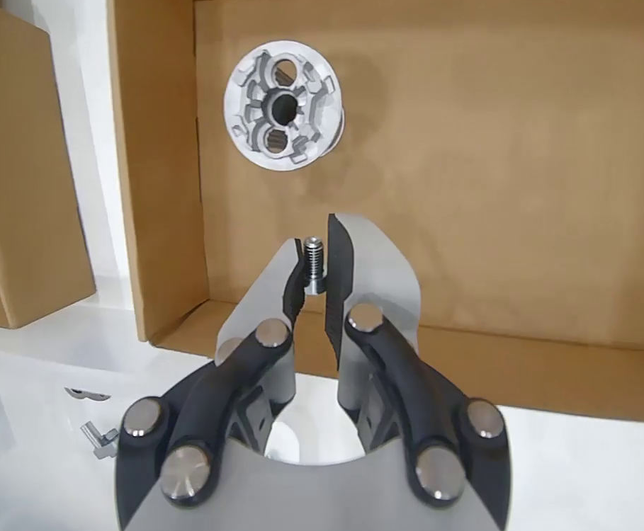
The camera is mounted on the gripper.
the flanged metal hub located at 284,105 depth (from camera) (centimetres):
15.9
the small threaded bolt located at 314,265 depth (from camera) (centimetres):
11.7
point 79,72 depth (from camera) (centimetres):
24.3
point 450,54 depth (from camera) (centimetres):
17.8
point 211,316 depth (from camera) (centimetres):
24.4
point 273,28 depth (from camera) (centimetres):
19.7
